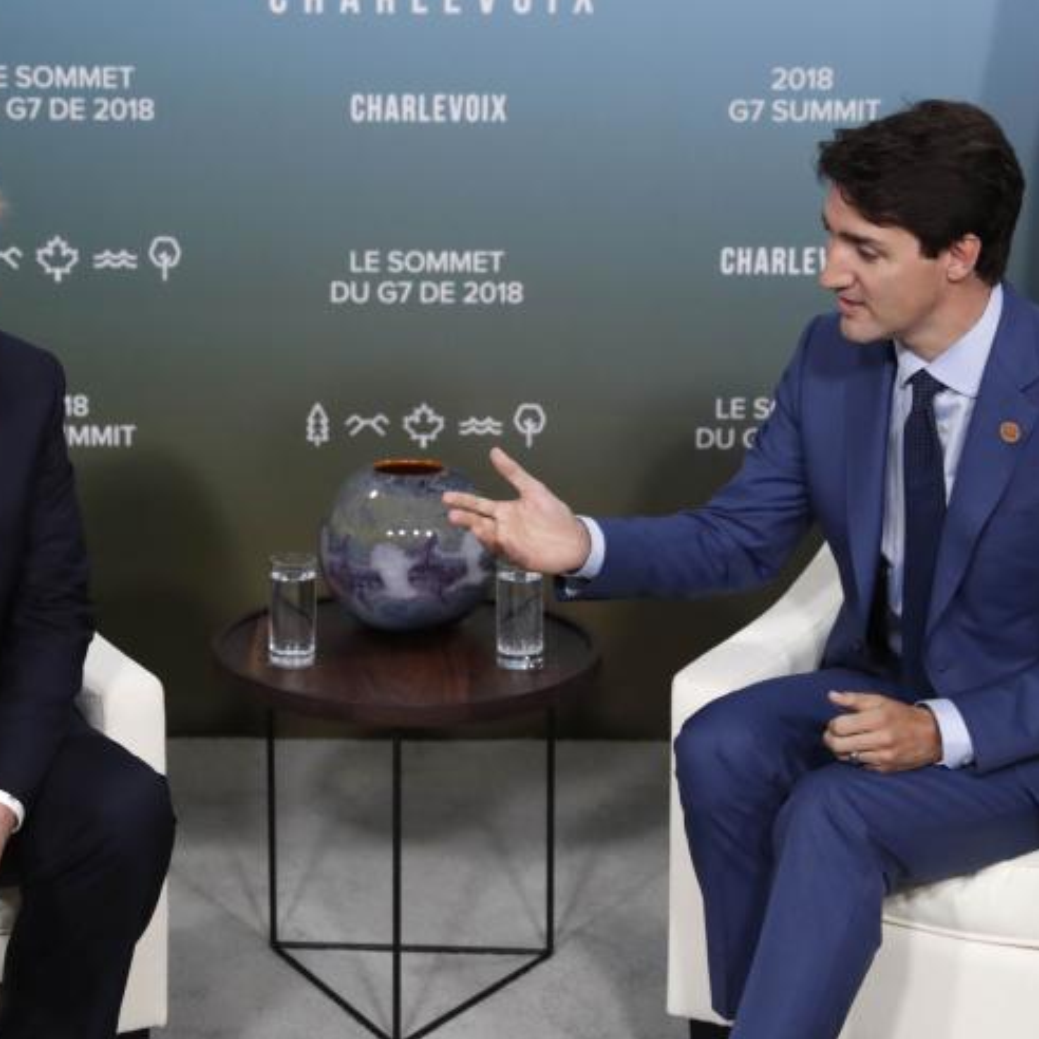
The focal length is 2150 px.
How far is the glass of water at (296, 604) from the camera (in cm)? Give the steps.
Edge pixels: (293, 553), (291, 669)
Actual span ≈ 16.0 cm
Apparent span = √((293 - 291)² + (669 - 553)²) = 116 px
Distance from the camera = focal length × actual span / apparent span = 2150 × 16.0 / 116 = 296.6 cm
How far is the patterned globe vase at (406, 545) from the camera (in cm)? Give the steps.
Edge pixels: (318, 560), (493, 560)
Actual span ≈ 24.4 cm
Apparent span = 493 - 318 = 175 px
Distance from the camera = focal length × actual span / apparent span = 2150 × 24.4 / 175 = 299.8 cm
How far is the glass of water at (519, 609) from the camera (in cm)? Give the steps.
Edge pixels: (518, 566), (518, 671)
Actual span ≈ 14.5 cm
Apparent span = 671 - 566 = 105 px
Distance from the camera = focal length × actual span / apparent span = 2150 × 14.5 / 105 = 296.9 cm
